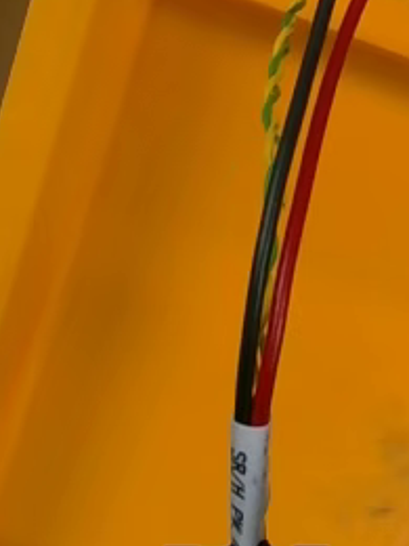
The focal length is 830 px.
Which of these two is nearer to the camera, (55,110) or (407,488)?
(55,110)

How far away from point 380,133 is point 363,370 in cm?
8.6

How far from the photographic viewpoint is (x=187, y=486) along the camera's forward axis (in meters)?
0.326

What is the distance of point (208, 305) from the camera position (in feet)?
0.985

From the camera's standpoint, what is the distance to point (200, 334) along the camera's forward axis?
305 mm

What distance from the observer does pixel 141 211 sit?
11.48 inches

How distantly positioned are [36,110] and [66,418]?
14.3cm

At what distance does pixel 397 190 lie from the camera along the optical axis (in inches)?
10.94

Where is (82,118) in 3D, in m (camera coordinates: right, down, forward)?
(-0.037, -0.047, 0.250)

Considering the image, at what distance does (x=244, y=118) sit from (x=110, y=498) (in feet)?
0.512

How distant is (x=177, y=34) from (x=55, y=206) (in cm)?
7.0

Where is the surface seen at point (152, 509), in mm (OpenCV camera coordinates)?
(-20, 89, 331)

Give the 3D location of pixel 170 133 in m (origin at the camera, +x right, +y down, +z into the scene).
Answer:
(-0.011, -0.048, 0.281)

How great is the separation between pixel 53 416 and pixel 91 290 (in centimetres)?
5.3

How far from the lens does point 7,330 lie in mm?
253

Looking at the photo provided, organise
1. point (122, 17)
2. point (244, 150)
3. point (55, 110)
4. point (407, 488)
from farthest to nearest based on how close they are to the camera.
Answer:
1. point (407, 488)
2. point (244, 150)
3. point (122, 17)
4. point (55, 110)

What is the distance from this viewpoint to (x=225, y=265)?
0.295m

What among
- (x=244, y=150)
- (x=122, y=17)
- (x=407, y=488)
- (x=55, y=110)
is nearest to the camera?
(x=55, y=110)

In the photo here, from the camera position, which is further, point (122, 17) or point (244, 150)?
point (244, 150)

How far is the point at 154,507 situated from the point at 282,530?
0.049 metres

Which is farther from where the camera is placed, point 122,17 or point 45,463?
point 45,463

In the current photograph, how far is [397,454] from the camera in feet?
1.020

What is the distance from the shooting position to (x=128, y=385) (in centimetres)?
31.4
